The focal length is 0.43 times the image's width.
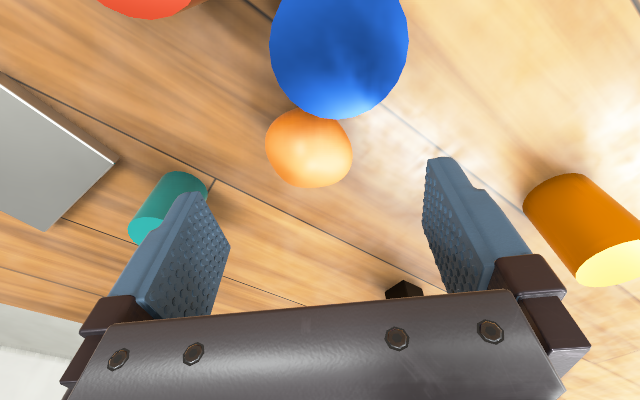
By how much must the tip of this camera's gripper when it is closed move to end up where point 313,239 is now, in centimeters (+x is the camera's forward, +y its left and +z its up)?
(19.1, 0.6, -4.0)

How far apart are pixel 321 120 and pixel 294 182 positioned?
46 mm

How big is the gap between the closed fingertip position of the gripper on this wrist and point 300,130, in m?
0.07

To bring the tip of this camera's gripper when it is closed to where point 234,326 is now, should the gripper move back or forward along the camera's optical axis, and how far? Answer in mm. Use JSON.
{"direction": "back", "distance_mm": 66}

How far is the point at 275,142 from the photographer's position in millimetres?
189

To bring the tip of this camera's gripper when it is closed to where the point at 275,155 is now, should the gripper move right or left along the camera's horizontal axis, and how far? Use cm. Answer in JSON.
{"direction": "left", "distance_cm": 2.8}

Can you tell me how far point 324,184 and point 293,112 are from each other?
5.4 cm

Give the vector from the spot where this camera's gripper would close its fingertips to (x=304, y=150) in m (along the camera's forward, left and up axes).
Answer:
(0.051, 0.008, 0.035)

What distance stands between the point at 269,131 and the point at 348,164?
0.06 metres

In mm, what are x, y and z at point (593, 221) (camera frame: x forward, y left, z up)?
(225, -213, -17)

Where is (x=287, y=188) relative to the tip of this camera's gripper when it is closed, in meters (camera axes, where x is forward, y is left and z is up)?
(0.144, 0.029, 0.015)

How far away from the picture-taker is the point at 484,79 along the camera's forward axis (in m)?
0.21

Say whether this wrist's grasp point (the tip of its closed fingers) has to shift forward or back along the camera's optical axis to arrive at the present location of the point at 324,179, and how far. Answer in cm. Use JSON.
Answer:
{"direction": "forward", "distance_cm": 6.9}

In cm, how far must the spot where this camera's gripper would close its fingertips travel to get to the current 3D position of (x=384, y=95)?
6.3

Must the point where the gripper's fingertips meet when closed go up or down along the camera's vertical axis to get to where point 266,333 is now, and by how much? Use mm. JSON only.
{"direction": "down", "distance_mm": 25}

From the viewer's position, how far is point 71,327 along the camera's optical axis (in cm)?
213.9

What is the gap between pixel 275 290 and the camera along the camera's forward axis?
1.274ft

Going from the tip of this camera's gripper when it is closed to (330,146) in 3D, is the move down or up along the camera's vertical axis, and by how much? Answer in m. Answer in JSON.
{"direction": "up", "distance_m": 0.038}

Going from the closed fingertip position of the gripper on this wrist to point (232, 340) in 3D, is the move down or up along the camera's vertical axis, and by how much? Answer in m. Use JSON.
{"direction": "down", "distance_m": 0.027}

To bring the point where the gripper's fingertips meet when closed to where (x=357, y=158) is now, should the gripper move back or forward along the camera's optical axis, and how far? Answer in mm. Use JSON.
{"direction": "forward", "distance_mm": 122}
